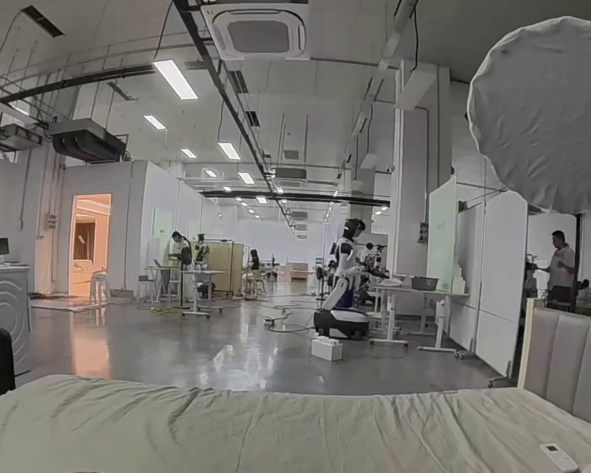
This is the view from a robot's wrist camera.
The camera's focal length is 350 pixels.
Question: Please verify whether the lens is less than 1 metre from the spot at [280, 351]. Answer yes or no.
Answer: No

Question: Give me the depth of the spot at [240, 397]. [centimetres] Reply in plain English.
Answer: The distance between the lens and the spot at [240, 397] is 109.2 centimetres.

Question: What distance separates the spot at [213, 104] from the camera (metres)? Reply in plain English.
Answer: Relative to the camera, the spot at [213, 104] sits at a depth of 7.199 metres.

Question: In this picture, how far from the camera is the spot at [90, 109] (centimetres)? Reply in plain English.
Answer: In this image, the depth of the spot at [90, 109] is roughly 654.1 centimetres.

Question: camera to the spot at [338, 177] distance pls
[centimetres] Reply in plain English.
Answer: In this image, the depth of the spot at [338, 177] is roughly 813.6 centimetres.

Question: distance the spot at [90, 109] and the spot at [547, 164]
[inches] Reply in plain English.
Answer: Straight-line distance, the spot at [90, 109] to the spot at [547, 164]: 313.5 inches.

